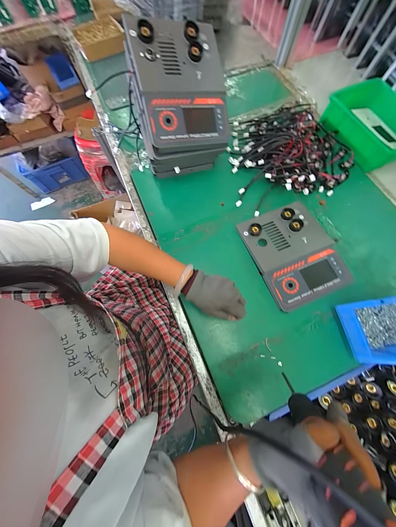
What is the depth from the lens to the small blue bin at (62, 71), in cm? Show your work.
Edges: (53, 53), (71, 87)
Physical size across the line of sight: about 20.1 cm
Apparent size = sqrt((71 - 53)^2 + (87 - 53)^2) = 38 px
Focal length: about 180 px
Distance = focal length * physical size / apparent size = 180 * 20.1 / 38 = 95.2 cm
